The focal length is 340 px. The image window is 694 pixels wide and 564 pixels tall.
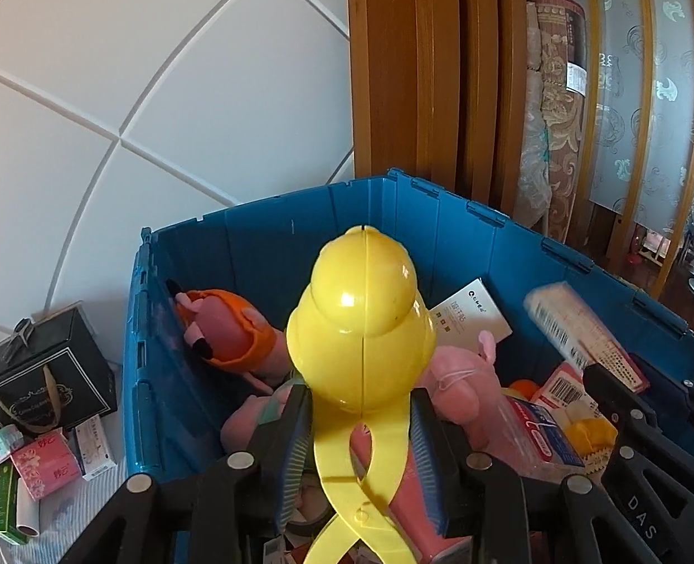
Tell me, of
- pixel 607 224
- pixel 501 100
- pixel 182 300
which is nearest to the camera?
pixel 182 300

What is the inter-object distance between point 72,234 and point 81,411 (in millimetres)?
306

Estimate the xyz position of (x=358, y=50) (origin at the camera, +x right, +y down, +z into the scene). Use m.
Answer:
(0.017, -0.414, 0.514)

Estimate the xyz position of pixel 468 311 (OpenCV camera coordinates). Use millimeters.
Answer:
(135, 32, 367)

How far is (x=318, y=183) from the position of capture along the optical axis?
68.7 centimetres

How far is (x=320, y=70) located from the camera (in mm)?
573

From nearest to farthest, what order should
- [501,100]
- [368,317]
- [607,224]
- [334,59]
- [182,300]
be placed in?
[368,317]
[182,300]
[334,59]
[501,100]
[607,224]

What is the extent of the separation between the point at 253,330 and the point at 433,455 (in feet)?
0.96

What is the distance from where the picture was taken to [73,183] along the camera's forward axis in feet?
1.36

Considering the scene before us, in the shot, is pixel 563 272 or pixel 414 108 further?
pixel 414 108

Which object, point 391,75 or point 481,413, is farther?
point 391,75

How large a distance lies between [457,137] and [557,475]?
64.8 cm

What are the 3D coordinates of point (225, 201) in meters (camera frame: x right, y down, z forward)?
(-0.222, -0.150, 0.593)

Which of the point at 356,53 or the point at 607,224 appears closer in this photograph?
the point at 356,53

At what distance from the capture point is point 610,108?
82.4 cm

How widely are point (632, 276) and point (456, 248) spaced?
109.31 inches

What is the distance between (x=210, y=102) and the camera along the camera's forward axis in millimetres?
497

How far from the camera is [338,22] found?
538 millimetres

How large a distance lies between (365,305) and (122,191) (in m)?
0.56

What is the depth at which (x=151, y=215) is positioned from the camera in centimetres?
52.2

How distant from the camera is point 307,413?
105 mm

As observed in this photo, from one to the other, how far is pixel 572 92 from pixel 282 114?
830mm

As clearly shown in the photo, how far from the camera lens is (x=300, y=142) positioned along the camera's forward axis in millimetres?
625
